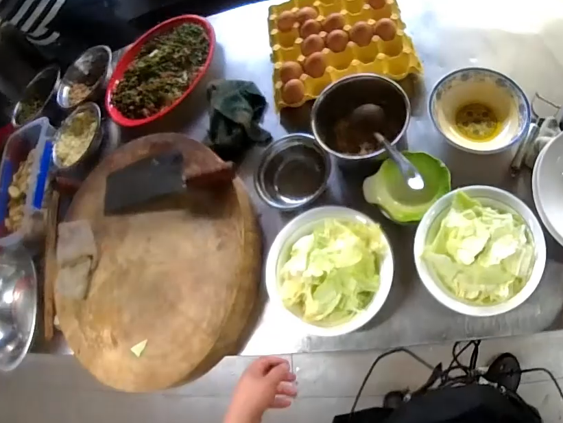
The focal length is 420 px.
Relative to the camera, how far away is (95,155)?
1.012m

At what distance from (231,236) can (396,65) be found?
0.435 metres

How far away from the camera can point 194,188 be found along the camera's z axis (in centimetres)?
73.5

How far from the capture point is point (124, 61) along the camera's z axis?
1071mm

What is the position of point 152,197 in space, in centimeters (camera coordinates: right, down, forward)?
(-24.7, -3.3, 77.2)

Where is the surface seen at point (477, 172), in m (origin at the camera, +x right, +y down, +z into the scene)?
(0.334, -0.074, 0.675)

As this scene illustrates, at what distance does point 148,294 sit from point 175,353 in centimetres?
11.6

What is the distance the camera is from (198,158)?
76.1 centimetres

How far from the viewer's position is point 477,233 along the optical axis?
0.559 metres

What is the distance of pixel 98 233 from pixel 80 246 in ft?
0.159

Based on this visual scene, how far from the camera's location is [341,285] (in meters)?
0.604

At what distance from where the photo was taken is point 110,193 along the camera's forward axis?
0.822m

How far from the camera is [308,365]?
1.488 meters

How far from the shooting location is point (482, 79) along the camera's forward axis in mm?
684

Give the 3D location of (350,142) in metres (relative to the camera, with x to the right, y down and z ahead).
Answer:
(0.111, -0.116, 0.695)
